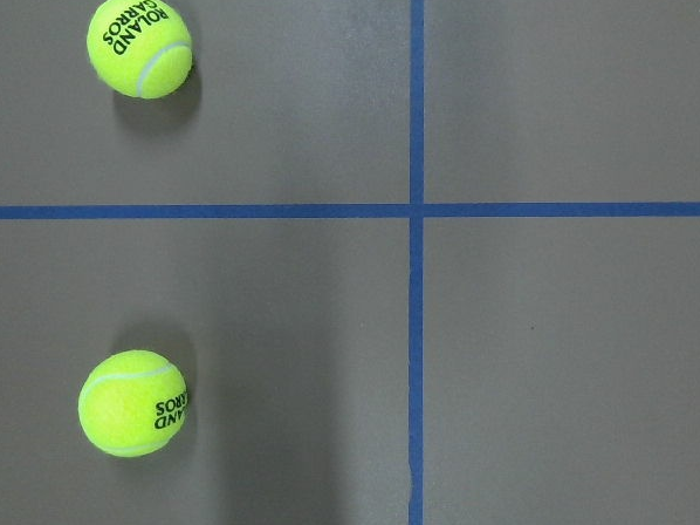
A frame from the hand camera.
pixel [64, 456] depth value (cm) = 40.0
pixel [208, 315] camera depth (cm) = 39.9
measured depth of pixel [388, 60] (cm) = 40.2
est. distance pixel [64, 456] to pixel [371, 358] (cm) = 24.0
depth to pixel [237, 47] (cm) = 41.0
camera depth of pixel [569, 275] (cm) = 38.4
pixel [227, 81] distance from viewpoint (cm) = 40.9
range to pixel [371, 358] (cm) = 39.0
